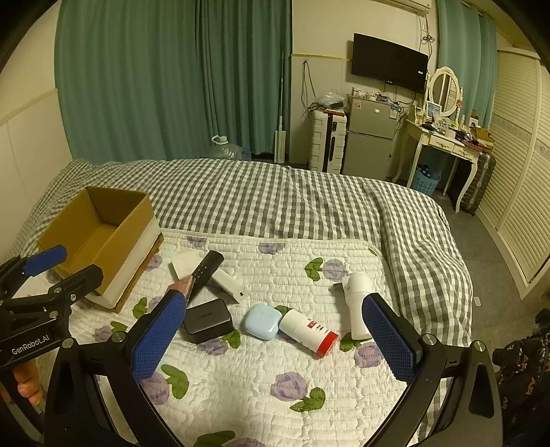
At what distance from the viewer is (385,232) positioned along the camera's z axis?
37.5cm

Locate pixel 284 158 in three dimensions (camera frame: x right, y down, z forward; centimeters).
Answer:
(11.0, -78.6, 220.1)

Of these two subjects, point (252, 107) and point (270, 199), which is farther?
point (252, 107)

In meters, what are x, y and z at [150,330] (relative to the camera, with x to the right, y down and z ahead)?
(-0.049, 0.039, 0.066)

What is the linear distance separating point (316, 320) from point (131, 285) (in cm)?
31.2

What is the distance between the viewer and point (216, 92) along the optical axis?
1.832 m

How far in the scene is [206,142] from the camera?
2.144 m

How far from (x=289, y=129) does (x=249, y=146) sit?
503 millimetres

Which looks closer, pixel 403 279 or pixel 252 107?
pixel 403 279

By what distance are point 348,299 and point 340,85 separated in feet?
6.510

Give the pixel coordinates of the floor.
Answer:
(487, 261)

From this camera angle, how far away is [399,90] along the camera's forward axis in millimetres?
1399

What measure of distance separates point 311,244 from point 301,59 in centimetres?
196.2

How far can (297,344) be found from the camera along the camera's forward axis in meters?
0.259

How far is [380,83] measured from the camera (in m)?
1.417

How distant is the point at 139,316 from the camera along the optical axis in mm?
280

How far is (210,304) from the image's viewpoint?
0.906ft

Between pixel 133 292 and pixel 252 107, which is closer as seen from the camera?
pixel 133 292
